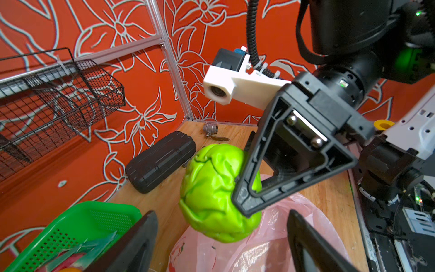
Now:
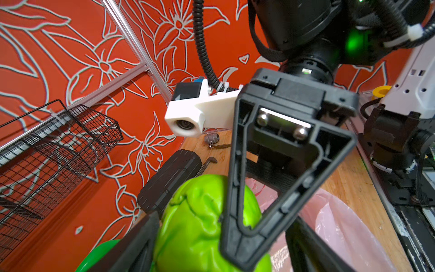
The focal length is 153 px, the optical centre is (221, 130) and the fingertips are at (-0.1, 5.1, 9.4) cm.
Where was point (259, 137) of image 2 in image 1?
[282, 132]
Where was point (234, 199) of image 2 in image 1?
[250, 170]
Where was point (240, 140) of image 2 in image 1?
[268, 130]
